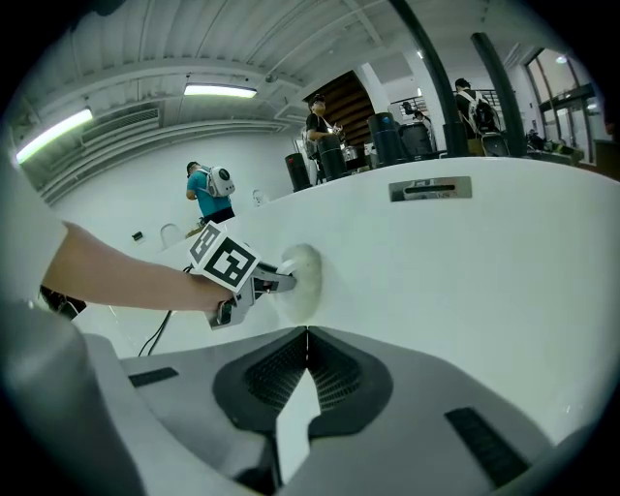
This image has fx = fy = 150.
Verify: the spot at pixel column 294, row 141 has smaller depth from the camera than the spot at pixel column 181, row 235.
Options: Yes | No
No
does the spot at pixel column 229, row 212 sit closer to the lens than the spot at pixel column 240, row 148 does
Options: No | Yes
Yes
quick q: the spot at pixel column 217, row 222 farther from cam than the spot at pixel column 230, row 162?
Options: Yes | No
No
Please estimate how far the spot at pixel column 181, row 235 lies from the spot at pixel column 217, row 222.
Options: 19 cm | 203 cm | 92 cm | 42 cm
92 cm
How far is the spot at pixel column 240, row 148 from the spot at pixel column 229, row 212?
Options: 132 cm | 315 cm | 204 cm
204 cm
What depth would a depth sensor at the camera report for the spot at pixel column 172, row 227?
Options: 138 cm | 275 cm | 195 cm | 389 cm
195 cm
